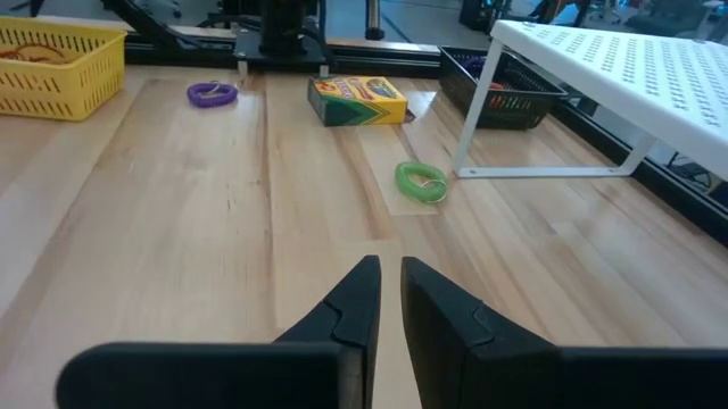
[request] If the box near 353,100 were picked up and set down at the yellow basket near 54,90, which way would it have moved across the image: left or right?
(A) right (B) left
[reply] B
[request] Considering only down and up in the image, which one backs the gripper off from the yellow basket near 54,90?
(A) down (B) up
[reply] A
